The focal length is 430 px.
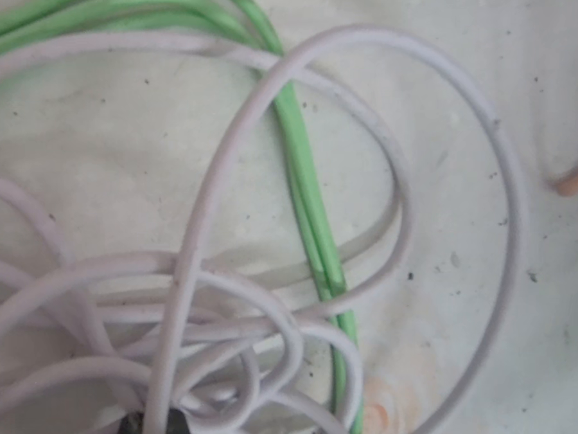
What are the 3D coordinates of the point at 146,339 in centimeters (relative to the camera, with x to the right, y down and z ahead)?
(-3.5, 2.8, 10.1)

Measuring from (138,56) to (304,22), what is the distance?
1.99 inches

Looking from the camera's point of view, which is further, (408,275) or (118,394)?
(408,275)

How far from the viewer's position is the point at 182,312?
0.08 meters

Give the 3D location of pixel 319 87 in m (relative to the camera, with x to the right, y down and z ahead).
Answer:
(0.007, -0.034, 0.128)

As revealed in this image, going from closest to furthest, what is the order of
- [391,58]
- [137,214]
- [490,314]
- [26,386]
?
[26,386], [137,214], [391,58], [490,314]

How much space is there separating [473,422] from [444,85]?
4.22 inches

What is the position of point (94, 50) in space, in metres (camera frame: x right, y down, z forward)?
(-0.043, -0.035, 0.088)

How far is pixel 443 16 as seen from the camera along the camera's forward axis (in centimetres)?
15.7

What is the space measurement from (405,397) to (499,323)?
4.0 cm

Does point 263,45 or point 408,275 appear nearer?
point 263,45

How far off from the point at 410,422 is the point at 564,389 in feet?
0.25

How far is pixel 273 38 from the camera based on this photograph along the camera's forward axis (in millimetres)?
117

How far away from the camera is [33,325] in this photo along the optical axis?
0.09 m

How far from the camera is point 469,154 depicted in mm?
168

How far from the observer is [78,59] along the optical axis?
0.09 meters

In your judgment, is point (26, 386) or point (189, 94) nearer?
point (26, 386)

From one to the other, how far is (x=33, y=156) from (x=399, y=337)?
12.2 centimetres

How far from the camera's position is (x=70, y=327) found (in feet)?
0.29

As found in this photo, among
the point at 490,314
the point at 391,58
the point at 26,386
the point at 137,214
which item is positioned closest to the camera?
the point at 26,386

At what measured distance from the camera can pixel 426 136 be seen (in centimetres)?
15.6

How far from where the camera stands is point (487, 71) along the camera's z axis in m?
0.17

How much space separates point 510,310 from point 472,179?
4.8 cm
